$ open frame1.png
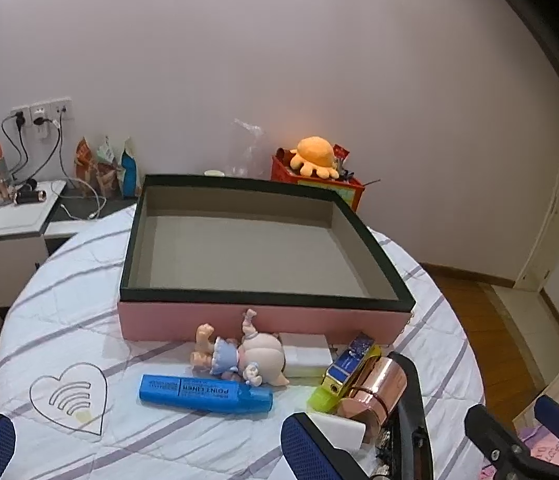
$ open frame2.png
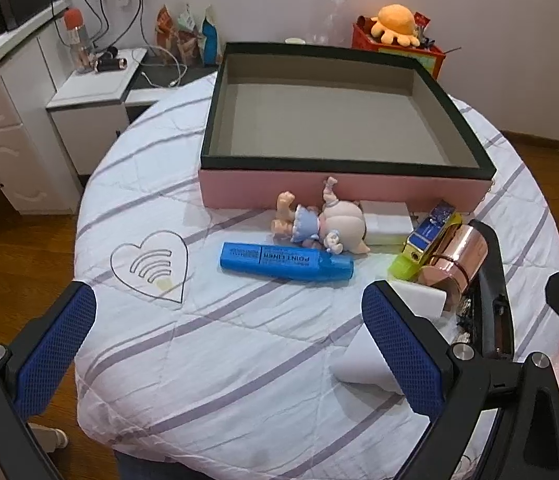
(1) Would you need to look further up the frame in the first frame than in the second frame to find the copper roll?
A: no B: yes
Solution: A: no
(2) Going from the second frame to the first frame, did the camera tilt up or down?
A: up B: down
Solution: A: up
